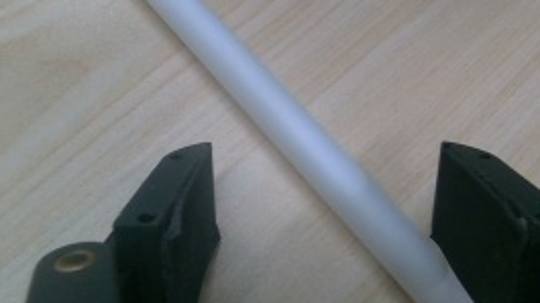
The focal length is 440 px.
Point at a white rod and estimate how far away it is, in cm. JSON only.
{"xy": [408, 253], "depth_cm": 10.8}
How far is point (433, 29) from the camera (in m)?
0.146
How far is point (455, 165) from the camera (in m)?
0.087
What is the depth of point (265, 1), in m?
0.142
